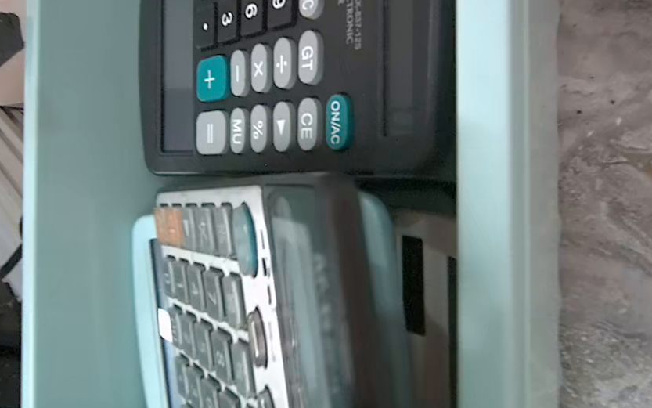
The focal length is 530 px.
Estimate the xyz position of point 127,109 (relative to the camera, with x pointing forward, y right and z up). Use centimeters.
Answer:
(26.1, -9.6, 4.4)

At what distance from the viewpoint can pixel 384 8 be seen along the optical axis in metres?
0.16

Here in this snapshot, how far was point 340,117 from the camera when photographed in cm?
16.9

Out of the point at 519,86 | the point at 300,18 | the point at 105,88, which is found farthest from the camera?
the point at 105,88

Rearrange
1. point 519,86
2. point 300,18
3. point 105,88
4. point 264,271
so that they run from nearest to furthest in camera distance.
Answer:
point 519,86 → point 264,271 → point 300,18 → point 105,88

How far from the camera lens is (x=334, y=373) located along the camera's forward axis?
0.09 meters

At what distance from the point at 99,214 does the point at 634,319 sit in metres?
0.24

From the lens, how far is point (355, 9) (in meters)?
0.17

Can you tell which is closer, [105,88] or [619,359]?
[619,359]

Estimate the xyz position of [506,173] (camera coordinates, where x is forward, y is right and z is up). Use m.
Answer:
(0.104, 0.037, 0.006)

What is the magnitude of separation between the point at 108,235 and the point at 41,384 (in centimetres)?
6.4

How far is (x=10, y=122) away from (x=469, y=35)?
611 mm

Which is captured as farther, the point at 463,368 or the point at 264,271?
the point at 264,271

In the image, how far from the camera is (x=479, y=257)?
109mm

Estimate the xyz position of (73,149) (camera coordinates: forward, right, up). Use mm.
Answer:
(245, -113, 24)

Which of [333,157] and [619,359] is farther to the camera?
[619,359]

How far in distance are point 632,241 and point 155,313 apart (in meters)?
0.21

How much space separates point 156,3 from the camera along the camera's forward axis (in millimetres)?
253

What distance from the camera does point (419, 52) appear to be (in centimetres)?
14.6

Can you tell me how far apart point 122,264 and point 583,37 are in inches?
9.33

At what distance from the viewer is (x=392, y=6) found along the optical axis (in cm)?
15.4

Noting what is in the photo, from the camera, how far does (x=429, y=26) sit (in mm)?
142

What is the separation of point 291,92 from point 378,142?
0.04 metres
